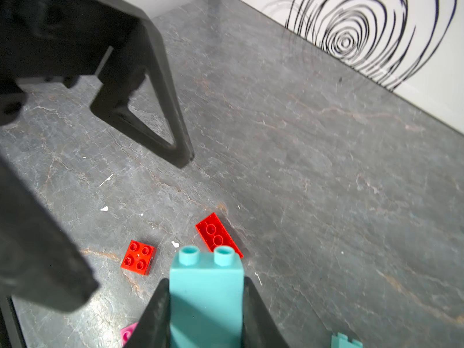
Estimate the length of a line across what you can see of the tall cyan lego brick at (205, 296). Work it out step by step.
Real span ≈ 3.0 cm
Edges: (170, 296), (242, 296)
Span in the image = 242 - 170 = 72 px
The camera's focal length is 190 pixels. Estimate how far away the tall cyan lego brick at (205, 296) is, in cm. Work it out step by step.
Distance = focal length * real span / span in the image = 190 * 3.0 / 72 = 7.9 cm
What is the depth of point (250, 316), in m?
0.07
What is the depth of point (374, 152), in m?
0.34
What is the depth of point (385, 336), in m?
0.23
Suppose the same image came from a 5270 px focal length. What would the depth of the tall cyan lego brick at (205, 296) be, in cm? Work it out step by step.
Distance = focal length * real span / span in the image = 5270 * 3.0 / 72 = 219.6 cm
